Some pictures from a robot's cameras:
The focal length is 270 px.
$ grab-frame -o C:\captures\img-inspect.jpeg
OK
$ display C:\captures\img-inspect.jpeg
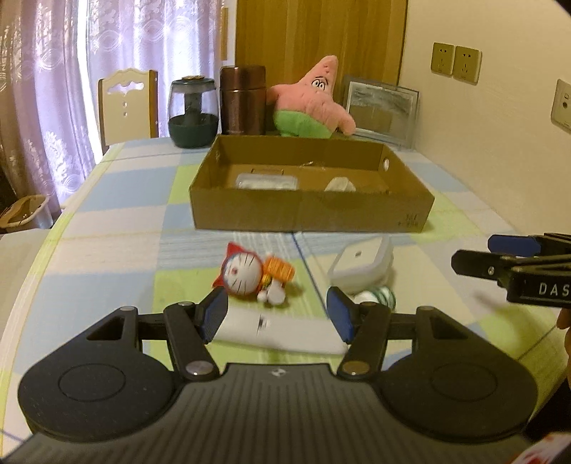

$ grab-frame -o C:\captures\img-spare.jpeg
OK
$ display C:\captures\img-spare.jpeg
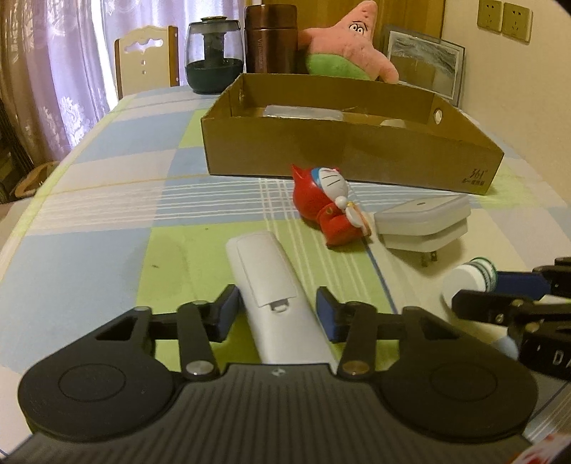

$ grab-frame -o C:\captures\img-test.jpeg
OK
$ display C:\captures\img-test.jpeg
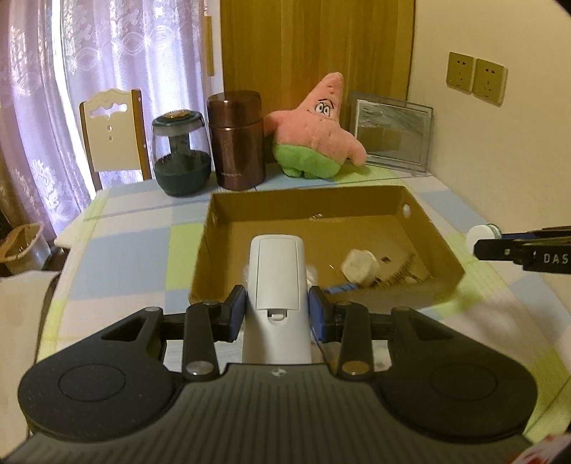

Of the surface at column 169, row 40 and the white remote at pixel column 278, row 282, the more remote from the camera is the surface at column 169, row 40.
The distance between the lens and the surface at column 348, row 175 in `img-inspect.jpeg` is 19.7in.
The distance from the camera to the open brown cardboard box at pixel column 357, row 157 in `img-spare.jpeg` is 9.5in.
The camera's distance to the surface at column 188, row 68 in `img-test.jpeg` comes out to 44.1in.
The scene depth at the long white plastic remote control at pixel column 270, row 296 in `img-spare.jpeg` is 5.6in.
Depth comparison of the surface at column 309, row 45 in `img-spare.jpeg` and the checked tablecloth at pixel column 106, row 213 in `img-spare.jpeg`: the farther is the surface at column 309, row 45 in `img-spare.jpeg`.
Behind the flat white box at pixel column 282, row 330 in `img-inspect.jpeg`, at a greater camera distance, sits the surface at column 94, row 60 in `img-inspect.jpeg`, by 30.0in.
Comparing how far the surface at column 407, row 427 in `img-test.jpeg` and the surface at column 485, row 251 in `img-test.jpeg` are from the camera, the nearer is the surface at column 407, row 427 in `img-test.jpeg`.
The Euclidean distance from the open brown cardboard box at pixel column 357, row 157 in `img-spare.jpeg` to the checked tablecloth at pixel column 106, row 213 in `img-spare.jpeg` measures 9.8in.
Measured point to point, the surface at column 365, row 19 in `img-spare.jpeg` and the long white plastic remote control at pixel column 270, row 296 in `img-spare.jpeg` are 23.9in apart.
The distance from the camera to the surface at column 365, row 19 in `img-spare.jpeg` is 17.0in.
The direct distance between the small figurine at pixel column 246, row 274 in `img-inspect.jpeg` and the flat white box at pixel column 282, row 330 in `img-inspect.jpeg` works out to 2.4in.
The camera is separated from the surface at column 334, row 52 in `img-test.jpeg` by 20.1in.
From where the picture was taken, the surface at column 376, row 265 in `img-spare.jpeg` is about 7.5in away.
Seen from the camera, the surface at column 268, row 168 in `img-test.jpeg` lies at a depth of 24.3in.
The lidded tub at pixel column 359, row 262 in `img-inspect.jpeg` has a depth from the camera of 9.9in.
